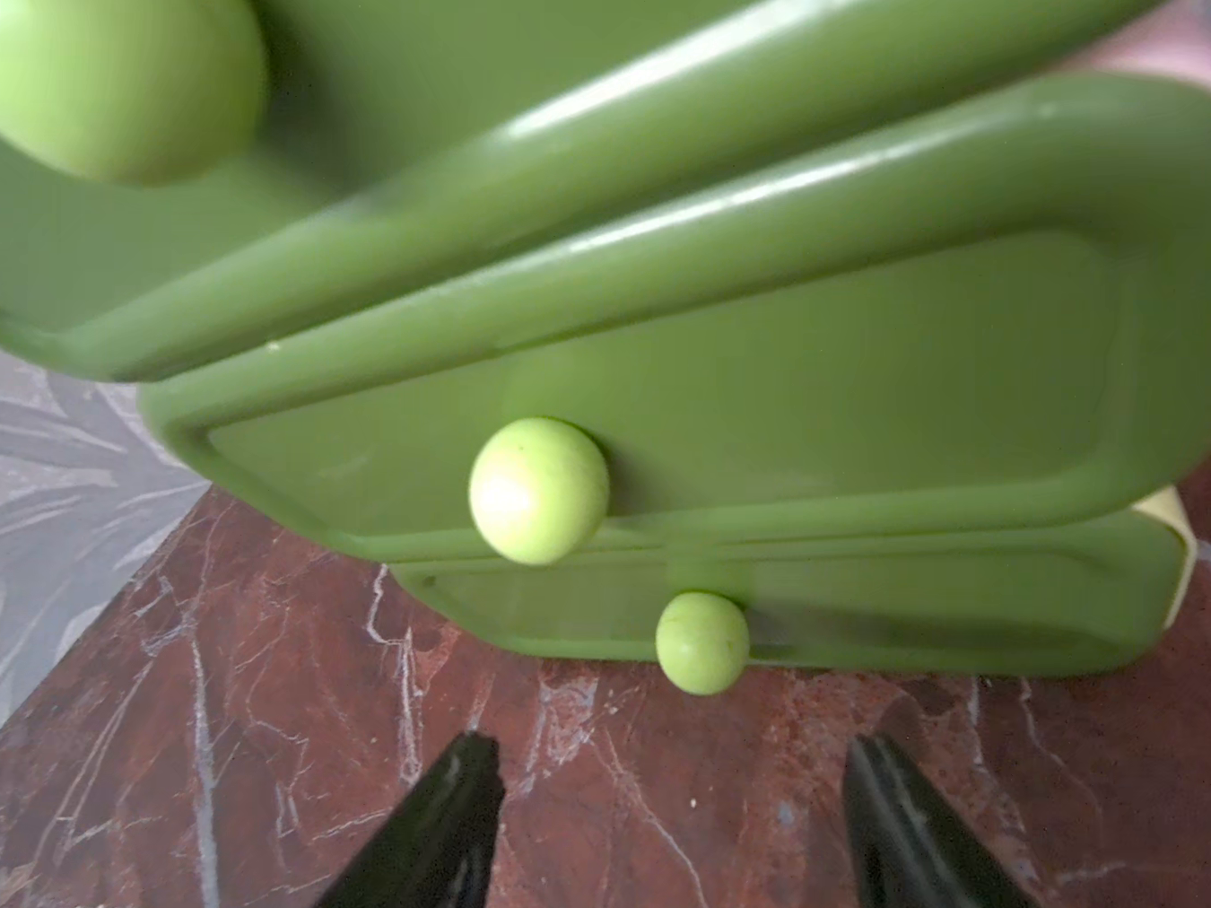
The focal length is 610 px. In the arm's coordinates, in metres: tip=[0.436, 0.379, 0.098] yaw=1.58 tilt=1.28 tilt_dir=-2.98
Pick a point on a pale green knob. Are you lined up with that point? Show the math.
Pale green knob: pixel (541, 476)
Where the gripper would land, going straight down: (828, 867)
Gap right in the image ≈ -0.008 m
Gap up in the image ≈ 0.031 m
Image right, in the arm's axes = (cos(yaw), sin(yaw)) = (cos(1.58), sin(1.58)) = (-0.009, 1.000)
Image up, in the arm's axes = (-sin(yaw), cos(yaw)) = (-1.000, -0.009)
Move = gap right × image right + gap up × image up = -0.008 × (-0.009, 1.000) + 0.031 × (-1.000, -0.009) = (-0.031, -0.008) m
Goal = tip + move = (0.436, 0.379) + (-0.031, -0.008) = (0.405, 0.371) m
Length of the move = √((-0.031)² + (-0.008)²) = 0.032 m
Lined up (within 0.02 m)? 0.032 ≥ 0.02, so no
